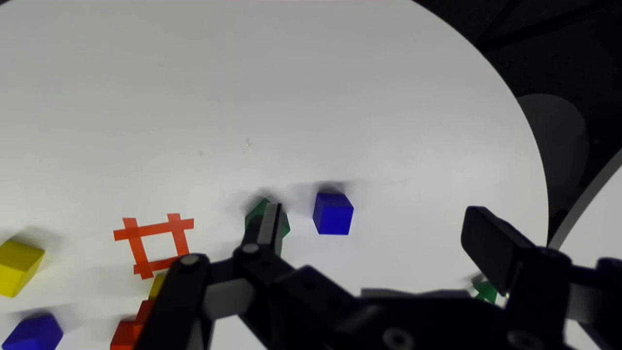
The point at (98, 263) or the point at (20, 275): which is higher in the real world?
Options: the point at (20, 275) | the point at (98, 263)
the point at (20, 275)
